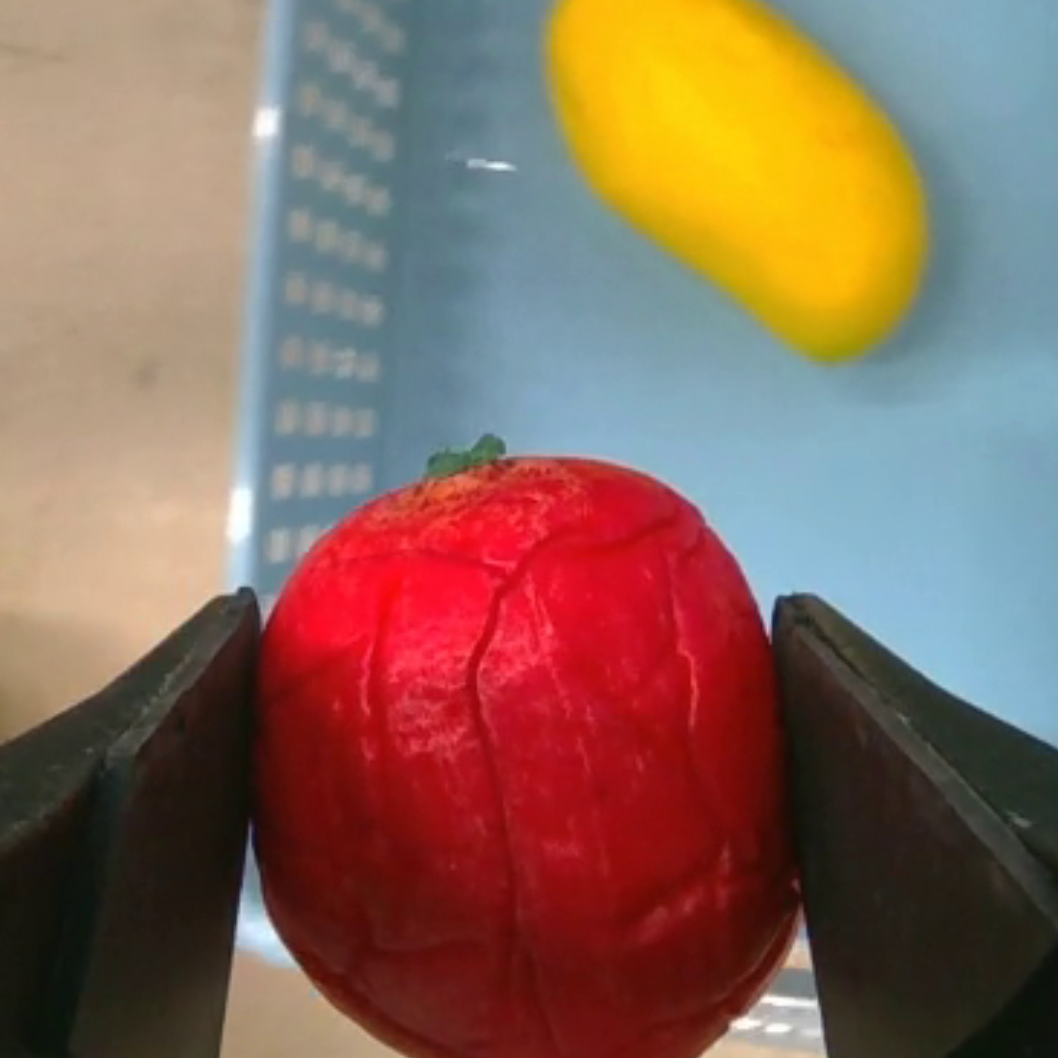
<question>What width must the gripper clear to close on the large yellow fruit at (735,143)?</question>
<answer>approx. 58 millimeters</answer>
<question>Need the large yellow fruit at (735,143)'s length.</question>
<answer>approx. 111 millimeters</answer>
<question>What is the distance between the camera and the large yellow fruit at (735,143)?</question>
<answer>approx. 289 millimeters</answer>
